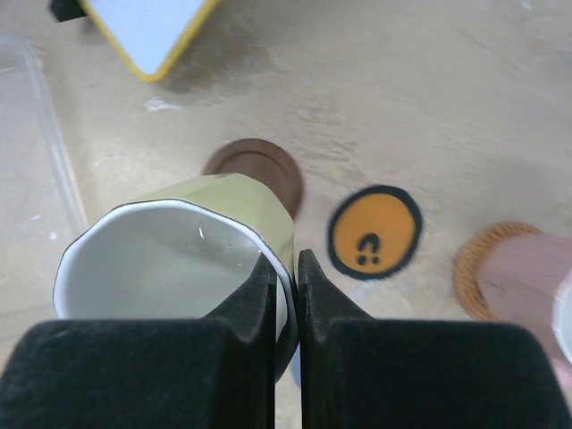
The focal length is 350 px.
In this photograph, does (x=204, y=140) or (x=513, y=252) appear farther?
(x=204, y=140)

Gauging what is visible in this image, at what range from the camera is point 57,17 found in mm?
277

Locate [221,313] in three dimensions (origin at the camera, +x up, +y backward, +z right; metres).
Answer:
(-0.022, -0.082, -0.017)

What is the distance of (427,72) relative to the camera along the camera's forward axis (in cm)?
30.9

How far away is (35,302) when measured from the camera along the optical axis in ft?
1.029

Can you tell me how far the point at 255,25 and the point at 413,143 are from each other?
0.174m

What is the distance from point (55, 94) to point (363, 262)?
309 millimetres

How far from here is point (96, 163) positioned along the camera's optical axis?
1.010 ft

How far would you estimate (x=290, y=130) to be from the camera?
0.310 metres

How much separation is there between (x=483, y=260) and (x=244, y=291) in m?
0.258

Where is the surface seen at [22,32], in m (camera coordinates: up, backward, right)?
(0.161, -0.301, -0.233)

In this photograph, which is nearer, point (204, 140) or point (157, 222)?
point (157, 222)

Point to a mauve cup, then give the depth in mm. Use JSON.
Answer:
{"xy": [536, 277], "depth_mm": 222}

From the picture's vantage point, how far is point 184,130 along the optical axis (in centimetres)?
30.8

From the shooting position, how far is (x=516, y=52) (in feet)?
1.015

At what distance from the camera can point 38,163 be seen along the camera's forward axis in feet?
1.006

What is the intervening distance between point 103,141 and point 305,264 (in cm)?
26.6

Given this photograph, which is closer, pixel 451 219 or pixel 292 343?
pixel 292 343

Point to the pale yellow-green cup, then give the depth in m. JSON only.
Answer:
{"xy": [179, 259], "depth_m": 0.168}
